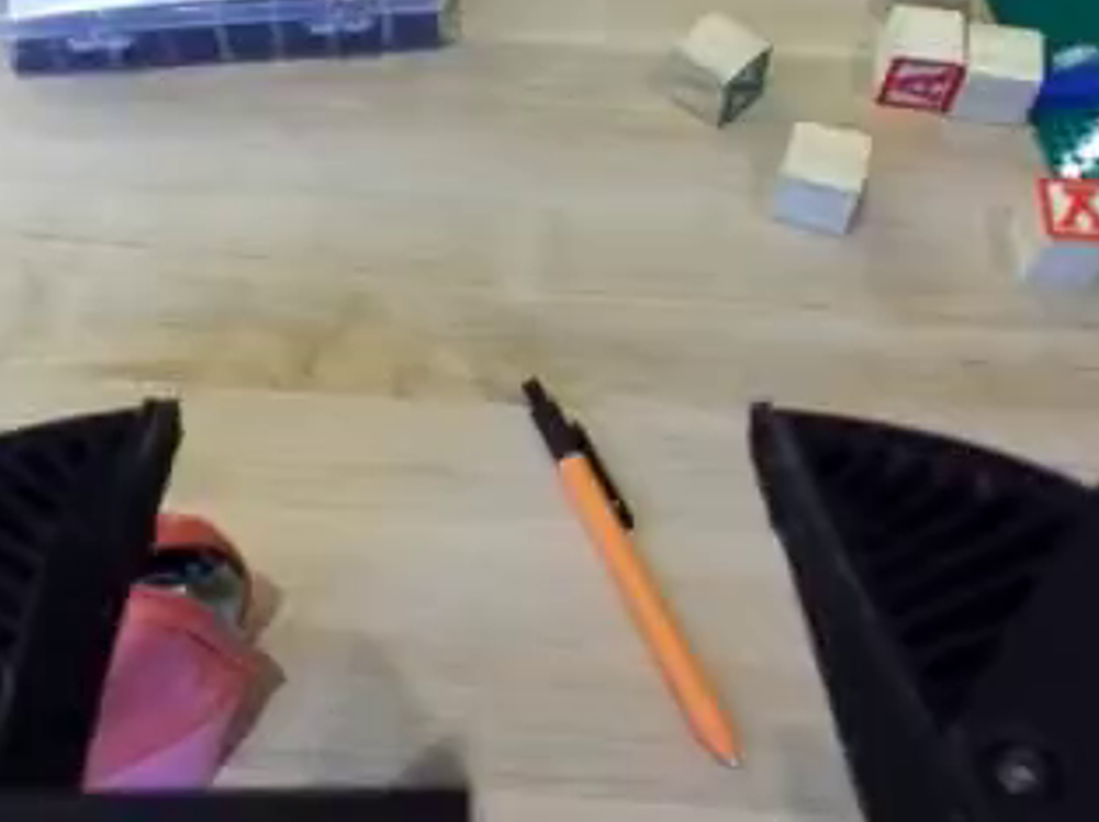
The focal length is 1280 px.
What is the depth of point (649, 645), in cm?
42.2
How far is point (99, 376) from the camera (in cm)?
48.5
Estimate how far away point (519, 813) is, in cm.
39.9
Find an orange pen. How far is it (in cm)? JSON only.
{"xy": [589, 491], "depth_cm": 44.6}
